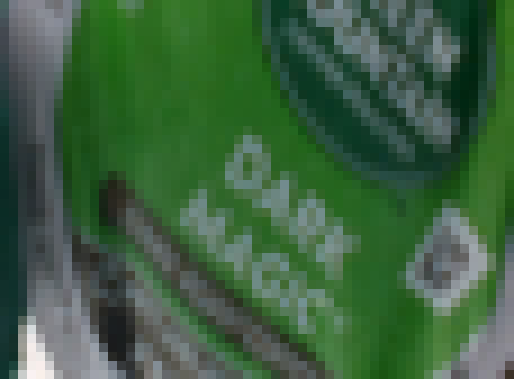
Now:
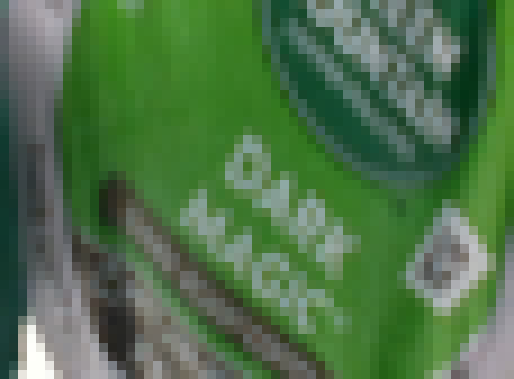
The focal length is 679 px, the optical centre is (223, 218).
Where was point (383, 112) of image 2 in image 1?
moved
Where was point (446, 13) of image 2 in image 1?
moved
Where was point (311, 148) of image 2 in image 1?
moved
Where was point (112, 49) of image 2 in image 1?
moved
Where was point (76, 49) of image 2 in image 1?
moved
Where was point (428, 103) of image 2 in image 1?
moved
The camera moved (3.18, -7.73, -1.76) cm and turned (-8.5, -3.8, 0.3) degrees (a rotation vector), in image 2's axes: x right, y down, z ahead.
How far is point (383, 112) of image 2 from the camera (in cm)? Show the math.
In image 1: it moved, so can't triangulate
Depth by eye ≈ 10.8 cm
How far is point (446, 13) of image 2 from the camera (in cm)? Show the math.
In image 1: it moved, so can't triangulate
Depth by eye ≈ 10.4 cm
